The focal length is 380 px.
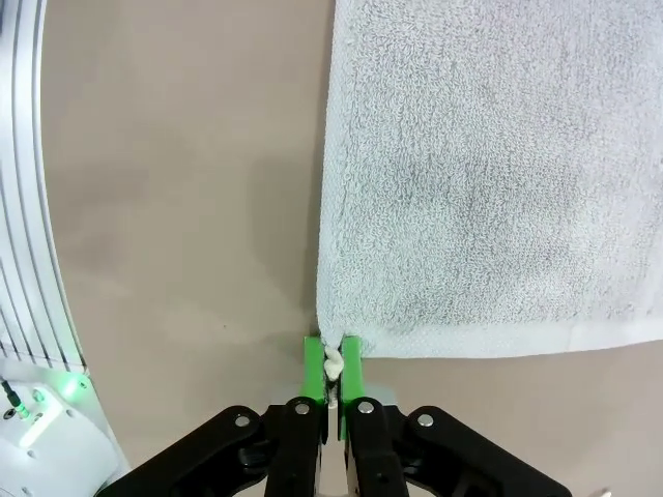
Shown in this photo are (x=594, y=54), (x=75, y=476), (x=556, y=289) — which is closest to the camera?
(x=594, y=54)

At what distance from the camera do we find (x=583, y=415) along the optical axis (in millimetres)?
177

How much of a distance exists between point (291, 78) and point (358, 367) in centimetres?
10.3

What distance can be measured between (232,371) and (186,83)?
4.79 inches

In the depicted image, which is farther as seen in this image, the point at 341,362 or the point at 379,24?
the point at 341,362

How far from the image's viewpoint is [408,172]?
0.422 feet

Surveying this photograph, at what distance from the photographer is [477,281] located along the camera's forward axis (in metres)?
0.144

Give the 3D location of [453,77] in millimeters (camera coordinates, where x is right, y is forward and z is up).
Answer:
(42, 116, 63)

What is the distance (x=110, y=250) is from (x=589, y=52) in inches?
8.46

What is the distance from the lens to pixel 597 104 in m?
0.116

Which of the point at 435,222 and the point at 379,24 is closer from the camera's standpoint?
the point at 379,24

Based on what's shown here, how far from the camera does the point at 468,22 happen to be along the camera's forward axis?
0.108 m

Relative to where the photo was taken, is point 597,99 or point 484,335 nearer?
point 597,99

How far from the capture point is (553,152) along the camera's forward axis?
0.408 feet

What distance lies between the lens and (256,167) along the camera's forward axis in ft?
0.421

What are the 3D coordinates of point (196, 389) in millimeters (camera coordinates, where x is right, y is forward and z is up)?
(-66, 165, -64)

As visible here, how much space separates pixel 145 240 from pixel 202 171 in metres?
0.038

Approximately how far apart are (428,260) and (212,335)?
0.311 feet

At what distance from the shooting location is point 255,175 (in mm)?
129

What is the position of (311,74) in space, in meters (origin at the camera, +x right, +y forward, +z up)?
(-0.007, 0.117, 0.062)

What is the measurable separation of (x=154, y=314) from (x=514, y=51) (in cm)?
18.0

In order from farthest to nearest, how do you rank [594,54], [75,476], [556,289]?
1. [75,476]
2. [556,289]
3. [594,54]

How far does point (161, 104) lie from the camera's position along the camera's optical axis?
11.9cm
